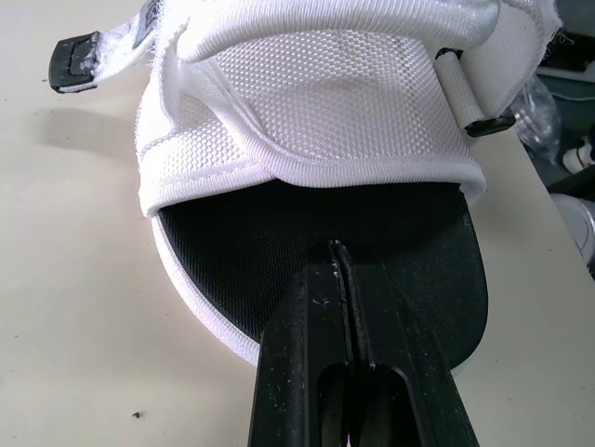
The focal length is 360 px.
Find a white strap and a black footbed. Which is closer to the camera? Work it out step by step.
White strap: pixel (221, 23), depth ≈ 6.9 cm
Black footbed: pixel (240, 242), depth ≈ 10.2 cm
Depths: 6.9 < 10.2
Answer: white strap
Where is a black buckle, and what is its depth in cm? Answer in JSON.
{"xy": [72, 60], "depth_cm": 13.7}
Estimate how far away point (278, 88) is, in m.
0.095
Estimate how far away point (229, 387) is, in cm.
9.3
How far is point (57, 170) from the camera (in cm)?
12.3
